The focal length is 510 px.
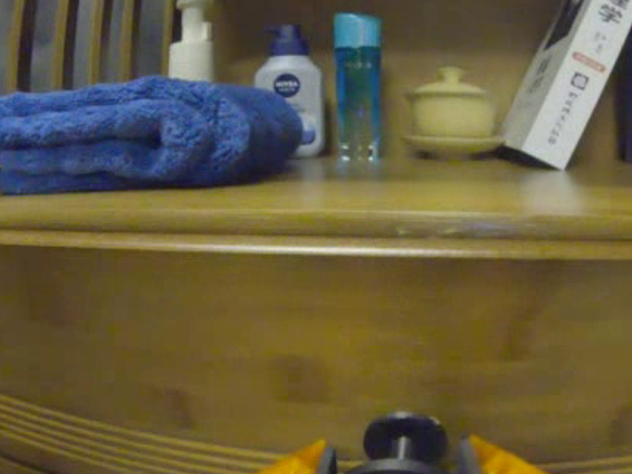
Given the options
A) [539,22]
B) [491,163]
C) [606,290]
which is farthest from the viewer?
[539,22]

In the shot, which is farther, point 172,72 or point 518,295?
point 172,72

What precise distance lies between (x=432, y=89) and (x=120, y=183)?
0.796 feet

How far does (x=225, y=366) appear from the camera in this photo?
0.16 metres

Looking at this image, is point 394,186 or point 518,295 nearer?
point 518,295

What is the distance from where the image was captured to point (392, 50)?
1.522ft

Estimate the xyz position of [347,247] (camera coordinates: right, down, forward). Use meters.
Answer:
(0.009, 0.003, 0.147)

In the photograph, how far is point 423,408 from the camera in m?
0.15

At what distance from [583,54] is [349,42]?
0.18 meters

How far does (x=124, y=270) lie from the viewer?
0.538 ft

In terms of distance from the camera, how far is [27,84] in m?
0.30

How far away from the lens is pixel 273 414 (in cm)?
16.3

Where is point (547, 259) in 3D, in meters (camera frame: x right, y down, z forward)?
(0.066, 0.007, 0.134)

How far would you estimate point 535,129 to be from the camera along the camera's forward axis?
29.8 cm

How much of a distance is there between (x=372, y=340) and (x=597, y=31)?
0.918 ft

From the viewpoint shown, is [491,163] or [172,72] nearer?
[491,163]

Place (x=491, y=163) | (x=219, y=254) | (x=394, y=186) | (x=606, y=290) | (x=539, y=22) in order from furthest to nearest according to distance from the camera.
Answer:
(x=539, y=22) > (x=491, y=163) > (x=394, y=186) > (x=219, y=254) > (x=606, y=290)

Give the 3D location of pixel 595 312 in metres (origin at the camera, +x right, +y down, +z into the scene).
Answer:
(0.083, 0.026, 0.134)

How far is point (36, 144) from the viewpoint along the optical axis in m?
0.24

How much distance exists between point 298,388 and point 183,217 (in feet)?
0.25

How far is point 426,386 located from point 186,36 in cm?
42.0

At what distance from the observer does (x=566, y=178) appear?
250 millimetres

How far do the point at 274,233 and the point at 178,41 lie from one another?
419mm
